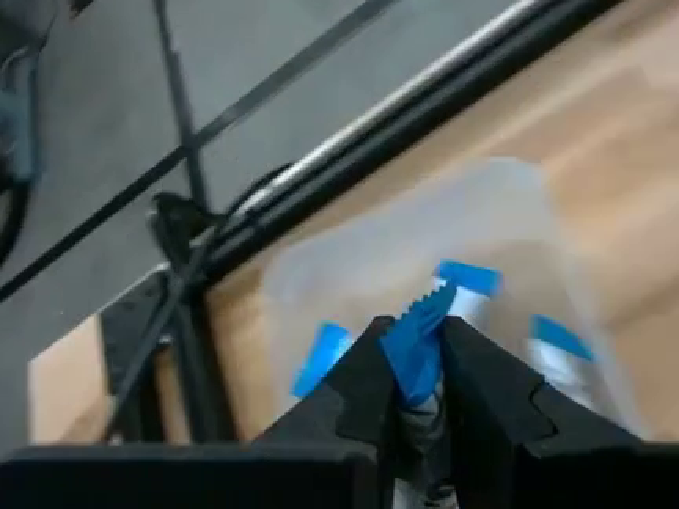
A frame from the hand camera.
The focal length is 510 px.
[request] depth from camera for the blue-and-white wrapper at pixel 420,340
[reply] 0.3 ft
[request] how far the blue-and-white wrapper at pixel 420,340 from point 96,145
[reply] 7.4 ft
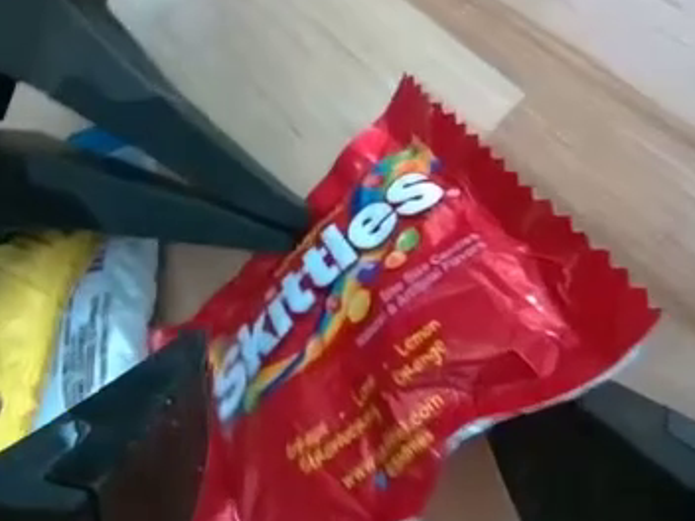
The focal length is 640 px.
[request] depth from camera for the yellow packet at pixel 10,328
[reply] 0.4 ft
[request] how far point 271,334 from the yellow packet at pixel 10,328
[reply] 0.2 ft
